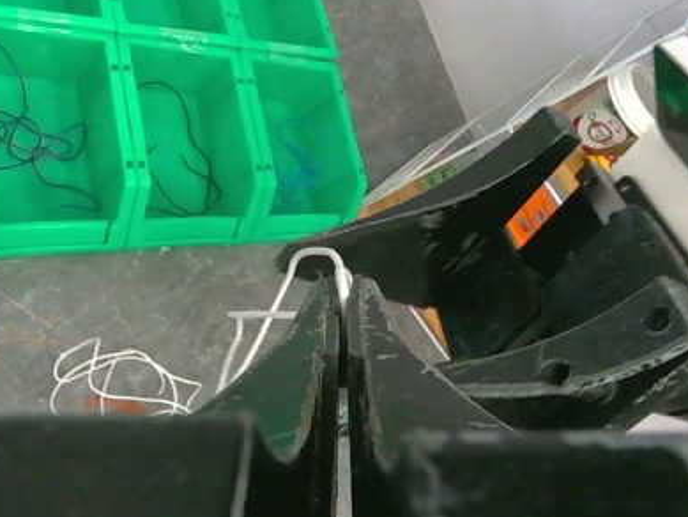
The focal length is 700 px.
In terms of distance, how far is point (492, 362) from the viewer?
0.702ft

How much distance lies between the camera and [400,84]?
0.910m

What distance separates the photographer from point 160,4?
71.3cm

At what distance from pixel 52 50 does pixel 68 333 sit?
0.775 feet

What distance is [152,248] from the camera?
636 mm

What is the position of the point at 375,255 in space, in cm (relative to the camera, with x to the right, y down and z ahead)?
(1.2, -0.1, 27.3)

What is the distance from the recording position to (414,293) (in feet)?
0.963

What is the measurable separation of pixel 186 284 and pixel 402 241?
1.354 feet

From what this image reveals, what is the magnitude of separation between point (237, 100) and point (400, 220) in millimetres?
421

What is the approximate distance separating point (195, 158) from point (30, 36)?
0.623ft

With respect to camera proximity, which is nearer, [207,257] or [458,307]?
[458,307]

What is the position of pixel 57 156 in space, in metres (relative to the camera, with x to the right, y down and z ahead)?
(-0.250, -0.089, 0.601)

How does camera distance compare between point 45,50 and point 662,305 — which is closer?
point 662,305

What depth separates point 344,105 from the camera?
0.720m

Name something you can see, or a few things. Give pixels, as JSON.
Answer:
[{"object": "cable", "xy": [342, 271]}]

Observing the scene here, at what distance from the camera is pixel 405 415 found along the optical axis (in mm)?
80

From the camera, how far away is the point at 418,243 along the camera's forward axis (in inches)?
10.72

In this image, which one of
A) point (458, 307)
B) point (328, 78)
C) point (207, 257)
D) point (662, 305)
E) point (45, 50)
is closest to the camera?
point (662, 305)
